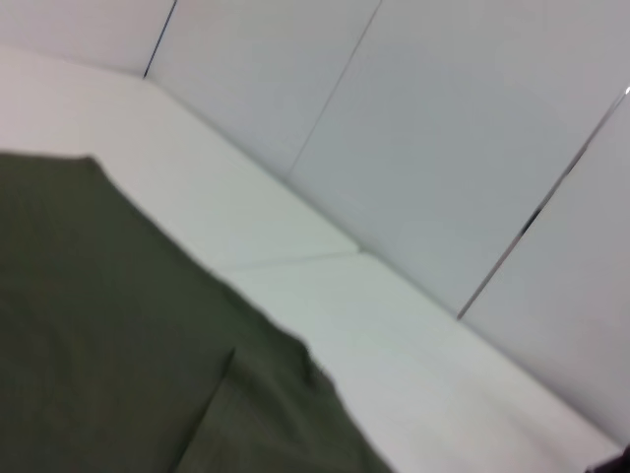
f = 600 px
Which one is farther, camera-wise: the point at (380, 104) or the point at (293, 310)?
My answer is the point at (380, 104).
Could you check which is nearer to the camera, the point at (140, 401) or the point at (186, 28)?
The point at (140, 401) is nearer the lens.
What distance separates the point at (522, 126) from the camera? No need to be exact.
85 centimeters or so.
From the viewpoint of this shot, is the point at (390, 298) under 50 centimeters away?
No.
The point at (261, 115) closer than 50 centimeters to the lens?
No.
